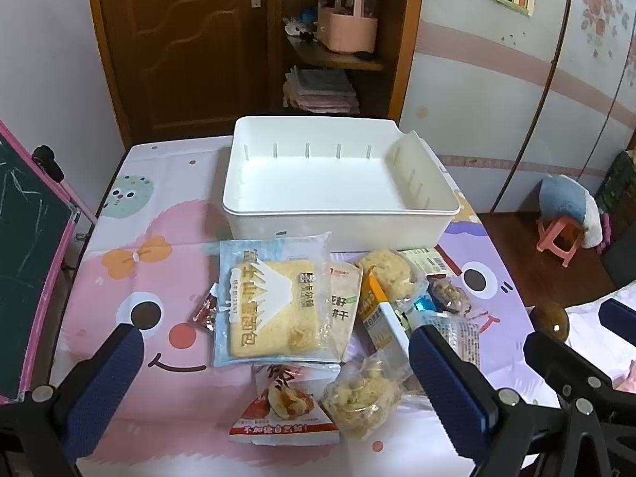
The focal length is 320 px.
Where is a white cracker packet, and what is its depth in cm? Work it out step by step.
Position in the image: (344, 311)
Edges: (344, 262), (346, 350)
Size in pixels = sqrt((346 - 344)**2 + (350 - 262)**2) = 88 px
Actual size ~ 10.0 cm
Depth = focal length * actual size / size in pixels = 320 * 10.0 / 88 = 36.4 cm
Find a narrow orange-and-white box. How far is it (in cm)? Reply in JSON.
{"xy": [383, 319], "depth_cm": 31.3}
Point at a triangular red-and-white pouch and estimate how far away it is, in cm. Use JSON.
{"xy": [282, 409], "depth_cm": 24.5}
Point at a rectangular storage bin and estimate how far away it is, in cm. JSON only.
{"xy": [341, 193], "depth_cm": 52.3}
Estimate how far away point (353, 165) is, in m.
0.57
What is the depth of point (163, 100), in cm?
152.4
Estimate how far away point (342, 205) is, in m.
0.51
